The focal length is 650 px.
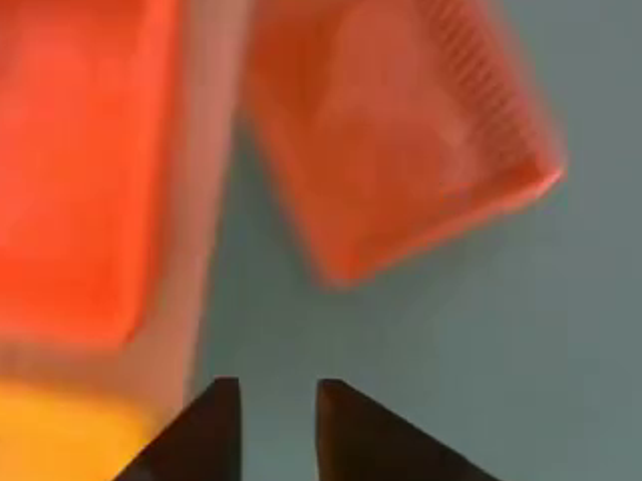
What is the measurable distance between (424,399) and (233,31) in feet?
0.774

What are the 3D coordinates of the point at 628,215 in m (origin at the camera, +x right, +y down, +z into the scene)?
(0.166, -0.012, 0.387)

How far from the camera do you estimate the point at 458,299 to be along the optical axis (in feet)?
1.275

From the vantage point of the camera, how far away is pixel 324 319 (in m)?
0.391

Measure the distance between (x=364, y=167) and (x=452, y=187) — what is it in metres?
0.051

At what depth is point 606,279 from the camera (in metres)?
0.386

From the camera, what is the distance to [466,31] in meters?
0.384

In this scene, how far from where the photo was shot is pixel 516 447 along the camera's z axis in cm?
38.1

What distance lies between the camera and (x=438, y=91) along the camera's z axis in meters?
0.391

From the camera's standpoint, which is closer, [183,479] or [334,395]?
[183,479]

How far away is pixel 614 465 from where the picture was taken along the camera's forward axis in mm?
378

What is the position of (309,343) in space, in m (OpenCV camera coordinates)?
(-0.008, 0.062, 0.391)

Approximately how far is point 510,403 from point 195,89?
0.253 meters

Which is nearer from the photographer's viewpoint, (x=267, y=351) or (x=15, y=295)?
(x=15, y=295)

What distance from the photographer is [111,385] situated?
0.816ft

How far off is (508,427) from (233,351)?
6.47 inches

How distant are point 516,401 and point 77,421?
0.868 ft

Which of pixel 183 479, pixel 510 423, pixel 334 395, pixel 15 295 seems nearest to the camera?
pixel 183 479

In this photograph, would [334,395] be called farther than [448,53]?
No

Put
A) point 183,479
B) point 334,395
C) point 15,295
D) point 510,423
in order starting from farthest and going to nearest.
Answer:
point 510,423
point 15,295
point 334,395
point 183,479

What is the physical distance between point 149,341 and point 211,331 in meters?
0.144

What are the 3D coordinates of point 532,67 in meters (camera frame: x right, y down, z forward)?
(0.115, -0.096, 0.393)

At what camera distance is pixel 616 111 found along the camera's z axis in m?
0.390
